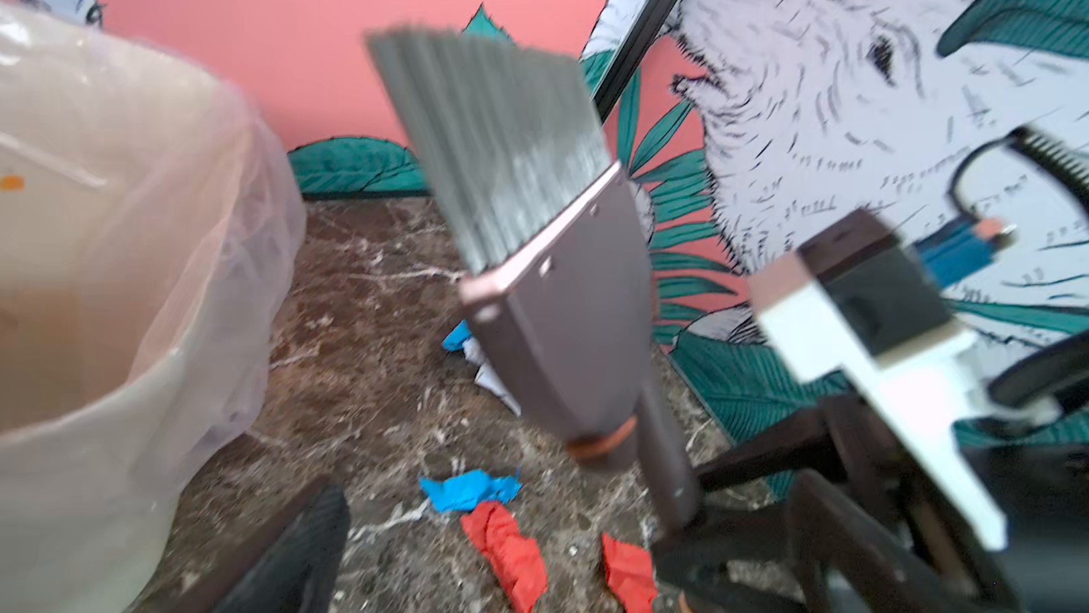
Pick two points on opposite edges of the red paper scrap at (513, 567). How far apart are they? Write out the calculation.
Real size ≈ 4.3 cm
Edge pixels: (497, 576), (540, 552)
Size in pixels = sqrt((540 - 497)^2 + (576 - 552)^2) = 49 px
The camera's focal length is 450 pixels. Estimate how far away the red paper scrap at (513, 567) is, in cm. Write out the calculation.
Depth = focal length * real size / size in pixels = 450 * 4.3 / 49 = 39.5 cm
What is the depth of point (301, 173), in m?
0.590
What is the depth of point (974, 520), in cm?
13.8
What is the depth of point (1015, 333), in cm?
48.7
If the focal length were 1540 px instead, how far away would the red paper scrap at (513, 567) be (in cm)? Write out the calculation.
Depth = focal length * real size / size in pixels = 1540 * 4.3 / 49 = 135.1 cm
